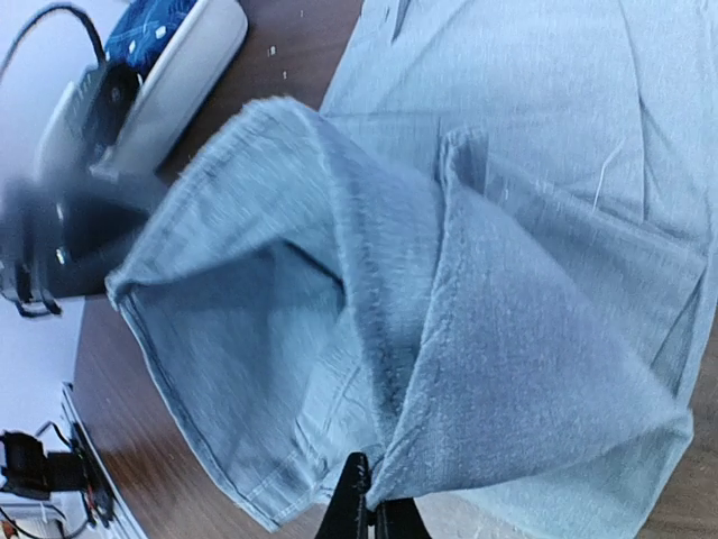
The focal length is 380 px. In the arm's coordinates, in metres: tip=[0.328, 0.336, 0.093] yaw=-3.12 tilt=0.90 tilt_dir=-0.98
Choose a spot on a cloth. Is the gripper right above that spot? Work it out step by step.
Cloth: at (539, 371)
Where the gripper would land: (465, 435)
Error right in the picture ≈ 0.042 m
Error up in the picture ≈ 0.025 m
Picture right, in the arm's axes = (cos(yaw), sin(yaw)) = (cos(-3.12), sin(-3.12)) = (-1.000, -0.022)
Picture up, in the arm's axes = (-sin(yaw), cos(yaw)) = (0.022, -1.000)
Move = error right × picture right + error up × picture up = 0.042 × (-1.000, -0.022) + 0.025 × (0.022, -1.000) = (-0.041, -0.026) m
Goal = tip + move = (0.328, 0.336) + (-0.041, -0.026) = (0.287, 0.310) m
Length of the move = √((-0.041)² + (-0.026)²) = 0.049 m
Lined up (within 0.02 m)? 0.049 ≥ 0.02, so no
